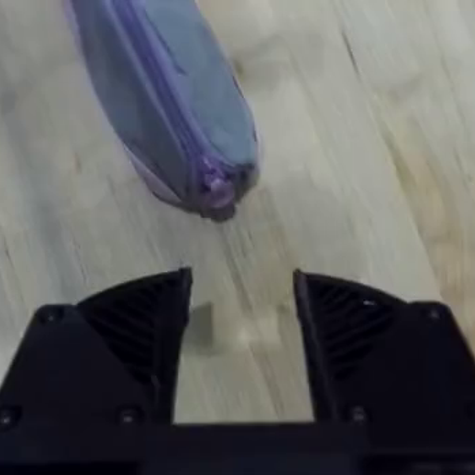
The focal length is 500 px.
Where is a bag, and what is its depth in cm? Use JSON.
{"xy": [170, 95], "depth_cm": 25.8}
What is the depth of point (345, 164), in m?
0.357
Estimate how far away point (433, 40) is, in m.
0.371
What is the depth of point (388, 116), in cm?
36.3
